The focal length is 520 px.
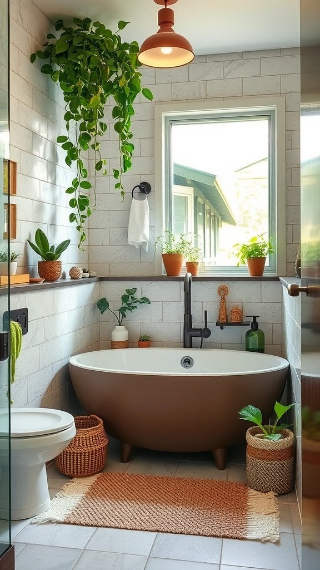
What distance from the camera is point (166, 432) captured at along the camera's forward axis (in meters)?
3.14

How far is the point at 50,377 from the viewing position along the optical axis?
3.33 meters

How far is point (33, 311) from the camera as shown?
307 centimetres

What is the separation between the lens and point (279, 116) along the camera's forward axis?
4023mm

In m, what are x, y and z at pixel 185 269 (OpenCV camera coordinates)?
(0.21, -0.13, 4.29)

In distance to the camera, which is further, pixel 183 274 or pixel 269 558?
pixel 183 274

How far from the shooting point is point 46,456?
2.57 metres

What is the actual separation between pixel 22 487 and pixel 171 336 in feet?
6.11

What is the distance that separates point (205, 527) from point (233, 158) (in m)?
2.86

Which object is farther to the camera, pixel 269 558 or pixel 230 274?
pixel 230 274

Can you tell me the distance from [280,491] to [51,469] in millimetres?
1363

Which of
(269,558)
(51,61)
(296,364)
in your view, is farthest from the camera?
(51,61)

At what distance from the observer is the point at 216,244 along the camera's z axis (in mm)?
4312

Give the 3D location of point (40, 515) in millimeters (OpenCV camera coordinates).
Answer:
(-591, 1142, 2604)

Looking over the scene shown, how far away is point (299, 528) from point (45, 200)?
244 cm

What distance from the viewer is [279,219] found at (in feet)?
13.3

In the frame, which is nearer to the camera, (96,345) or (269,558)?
(269,558)

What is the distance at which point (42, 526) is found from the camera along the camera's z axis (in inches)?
99.0

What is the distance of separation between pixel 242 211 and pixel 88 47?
1698 mm

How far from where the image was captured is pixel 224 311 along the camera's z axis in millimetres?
3990

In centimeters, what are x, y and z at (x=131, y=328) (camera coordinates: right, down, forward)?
(-23, 35, 425)

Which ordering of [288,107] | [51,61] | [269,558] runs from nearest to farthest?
[269,558] < [51,61] < [288,107]

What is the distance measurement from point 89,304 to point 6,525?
242 centimetres
